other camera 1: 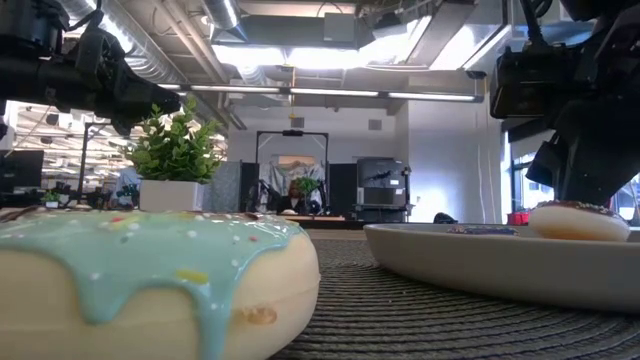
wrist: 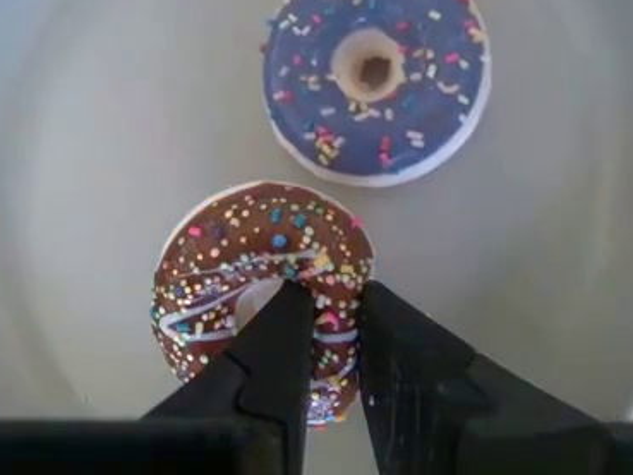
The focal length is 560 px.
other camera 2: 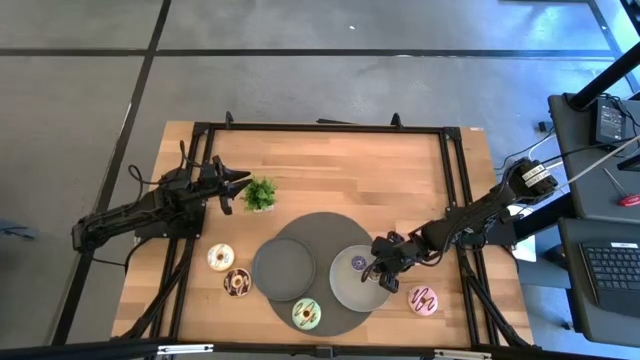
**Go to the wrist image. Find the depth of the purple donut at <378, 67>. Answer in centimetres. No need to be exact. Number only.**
12

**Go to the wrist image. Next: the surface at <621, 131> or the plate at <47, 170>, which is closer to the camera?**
surface at <621, 131>

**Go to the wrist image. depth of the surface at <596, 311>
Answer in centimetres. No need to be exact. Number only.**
11

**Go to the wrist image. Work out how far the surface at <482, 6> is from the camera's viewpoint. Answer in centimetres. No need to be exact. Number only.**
12

